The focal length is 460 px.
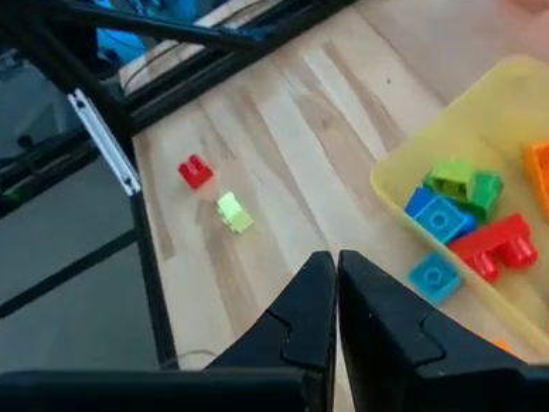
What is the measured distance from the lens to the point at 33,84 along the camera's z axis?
265.1 cm

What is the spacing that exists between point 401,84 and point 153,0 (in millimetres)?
2483

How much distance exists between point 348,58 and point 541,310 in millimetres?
381

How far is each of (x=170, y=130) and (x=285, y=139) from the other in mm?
191

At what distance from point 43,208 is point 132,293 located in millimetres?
765

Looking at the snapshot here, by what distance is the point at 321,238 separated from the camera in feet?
1.546

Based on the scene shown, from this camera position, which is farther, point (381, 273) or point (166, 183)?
point (166, 183)

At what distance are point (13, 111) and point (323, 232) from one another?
263.0 centimetres

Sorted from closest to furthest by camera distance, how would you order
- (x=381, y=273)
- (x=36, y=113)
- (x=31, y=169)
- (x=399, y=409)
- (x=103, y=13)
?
(x=399, y=409) → (x=381, y=273) → (x=103, y=13) → (x=31, y=169) → (x=36, y=113)

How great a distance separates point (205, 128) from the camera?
2.084ft

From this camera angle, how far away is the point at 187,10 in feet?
8.316

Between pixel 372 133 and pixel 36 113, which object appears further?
pixel 36 113

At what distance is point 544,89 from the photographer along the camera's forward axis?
0.428m

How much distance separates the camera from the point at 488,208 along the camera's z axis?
15.20 inches

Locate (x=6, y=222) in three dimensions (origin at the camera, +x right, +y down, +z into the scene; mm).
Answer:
(-1207, 76, 2150)

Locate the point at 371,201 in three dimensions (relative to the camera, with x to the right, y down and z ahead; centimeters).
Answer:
(10.0, -0.5, 47.0)

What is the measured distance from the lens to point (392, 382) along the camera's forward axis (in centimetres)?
6.7

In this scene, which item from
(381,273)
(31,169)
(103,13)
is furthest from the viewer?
(31,169)

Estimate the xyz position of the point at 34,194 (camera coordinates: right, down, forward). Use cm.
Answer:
(-36.1, -1.8, 71.8)

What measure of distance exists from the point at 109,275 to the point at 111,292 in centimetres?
7.3

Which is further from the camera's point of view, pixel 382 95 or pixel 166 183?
pixel 166 183

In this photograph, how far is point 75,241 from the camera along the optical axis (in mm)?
1888

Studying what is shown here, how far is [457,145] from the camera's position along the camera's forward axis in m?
0.450
